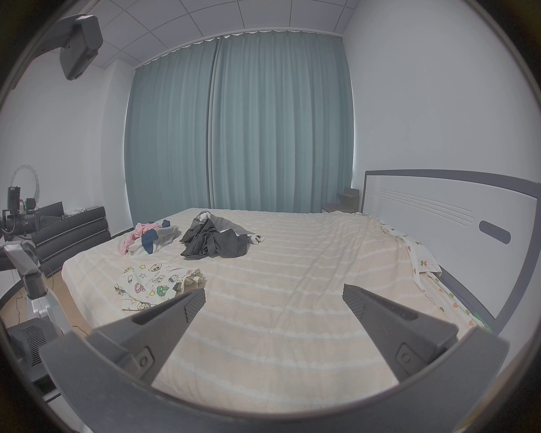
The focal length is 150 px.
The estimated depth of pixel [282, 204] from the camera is 175.2 cm.
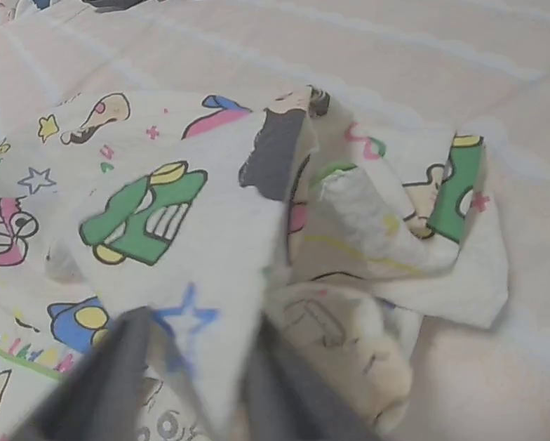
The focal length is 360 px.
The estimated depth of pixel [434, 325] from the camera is 14.3 cm.
